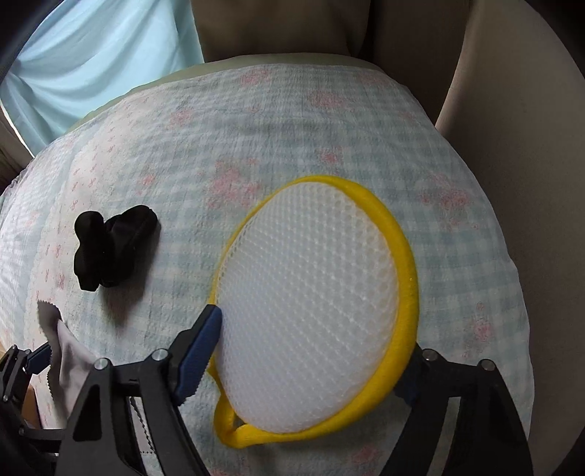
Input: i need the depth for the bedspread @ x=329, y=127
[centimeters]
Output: 18.6 cm
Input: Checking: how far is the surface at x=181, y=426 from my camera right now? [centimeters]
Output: 4.4 cm
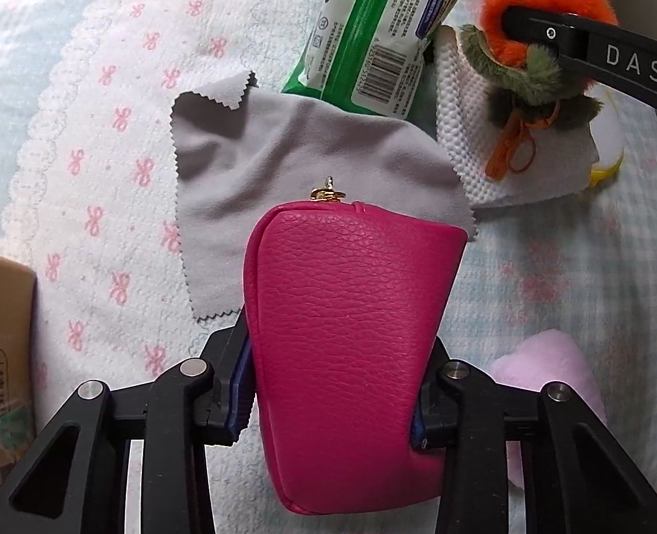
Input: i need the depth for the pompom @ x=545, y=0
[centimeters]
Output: 9.4 cm
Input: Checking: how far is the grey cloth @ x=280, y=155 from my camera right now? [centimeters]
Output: 17.6 cm
